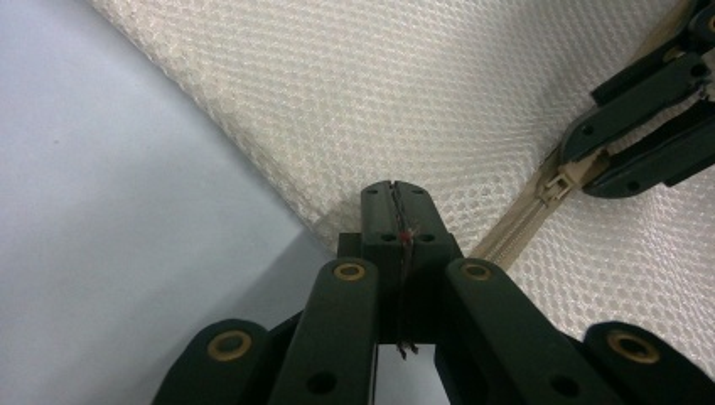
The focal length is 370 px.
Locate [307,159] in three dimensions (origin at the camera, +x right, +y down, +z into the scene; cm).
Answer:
(-1.5, -1.3, 11.0)

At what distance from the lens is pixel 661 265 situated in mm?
126

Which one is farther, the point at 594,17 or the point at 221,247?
the point at 594,17

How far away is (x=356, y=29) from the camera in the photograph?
13.0cm

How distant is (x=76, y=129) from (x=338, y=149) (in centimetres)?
7.4

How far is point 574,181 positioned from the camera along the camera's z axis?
0.121 m

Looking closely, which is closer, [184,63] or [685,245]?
[184,63]

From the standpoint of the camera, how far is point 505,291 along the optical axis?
62mm

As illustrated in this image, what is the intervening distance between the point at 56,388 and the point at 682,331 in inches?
6.67

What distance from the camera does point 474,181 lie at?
116 mm

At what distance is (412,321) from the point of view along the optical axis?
0.075 meters

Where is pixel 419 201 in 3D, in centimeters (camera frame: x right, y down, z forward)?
(1.5, 0.0, 8.9)

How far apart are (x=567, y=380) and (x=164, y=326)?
0.293 feet

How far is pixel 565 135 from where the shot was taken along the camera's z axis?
12.4 cm

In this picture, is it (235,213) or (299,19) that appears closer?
(235,213)

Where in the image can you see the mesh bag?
[439, 102]

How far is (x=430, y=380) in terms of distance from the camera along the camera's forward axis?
10.2cm

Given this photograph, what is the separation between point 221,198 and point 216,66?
4.1 centimetres
